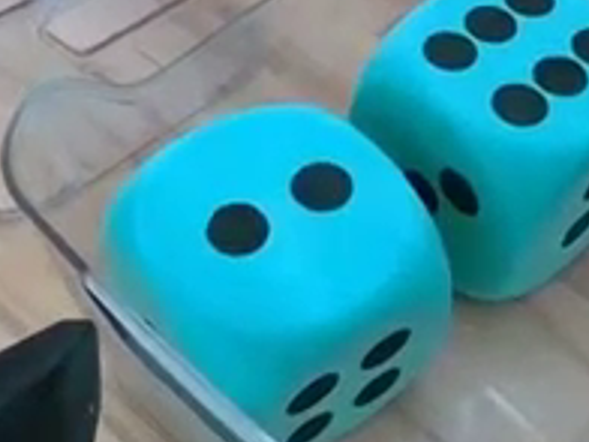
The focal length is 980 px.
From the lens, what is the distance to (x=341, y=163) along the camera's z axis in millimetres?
282

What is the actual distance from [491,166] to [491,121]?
14mm

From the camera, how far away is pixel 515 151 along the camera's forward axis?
287 millimetres

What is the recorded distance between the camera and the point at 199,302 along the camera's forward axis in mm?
255

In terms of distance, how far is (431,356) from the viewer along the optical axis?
31.0cm

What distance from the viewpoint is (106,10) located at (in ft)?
1.414

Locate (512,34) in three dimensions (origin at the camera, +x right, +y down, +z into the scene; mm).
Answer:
(71, -61, 314)

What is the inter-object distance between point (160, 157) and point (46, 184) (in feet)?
0.360

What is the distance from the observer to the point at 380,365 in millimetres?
285

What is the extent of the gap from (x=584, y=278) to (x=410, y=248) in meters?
0.121

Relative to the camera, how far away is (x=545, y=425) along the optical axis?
12.89 inches

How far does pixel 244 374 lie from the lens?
0.252 metres

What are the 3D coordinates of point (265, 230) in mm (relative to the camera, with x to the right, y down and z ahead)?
(-7, 2, 267)

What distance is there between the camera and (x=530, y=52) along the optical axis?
0.309 m

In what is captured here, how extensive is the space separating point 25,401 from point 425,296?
19.6 cm

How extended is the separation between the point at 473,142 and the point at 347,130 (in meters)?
0.038

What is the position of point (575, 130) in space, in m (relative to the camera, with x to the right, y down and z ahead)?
(0.084, -0.027, 0.290)
